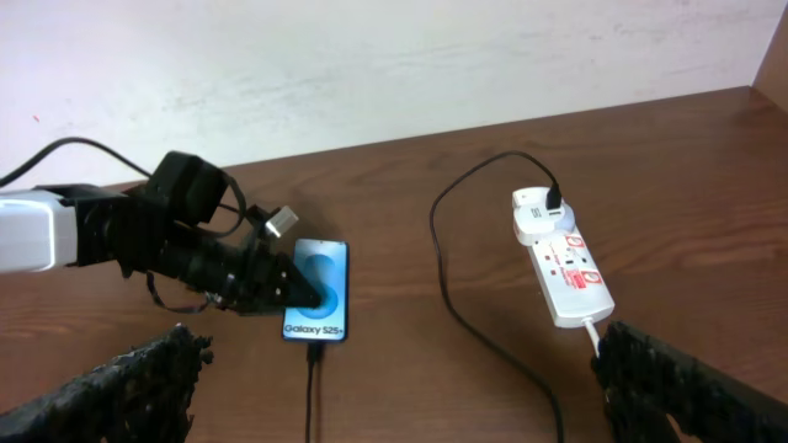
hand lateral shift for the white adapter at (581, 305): right 202 mm
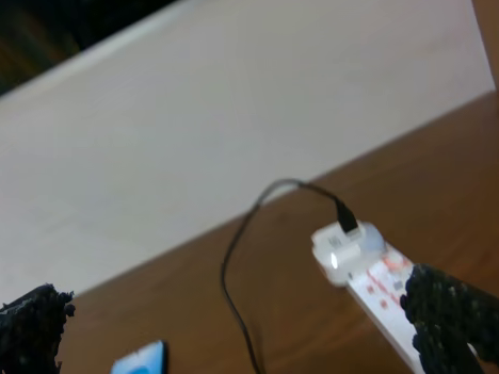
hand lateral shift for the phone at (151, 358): left 81 mm
